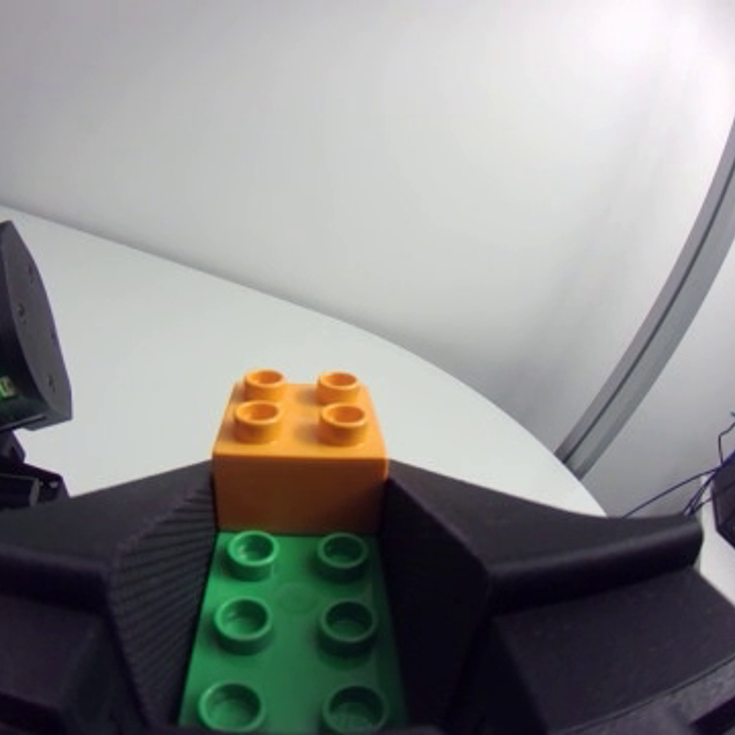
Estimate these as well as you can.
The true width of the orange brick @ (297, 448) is 0.032 meters.
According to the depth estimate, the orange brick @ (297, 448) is 0.085 meters from the camera.
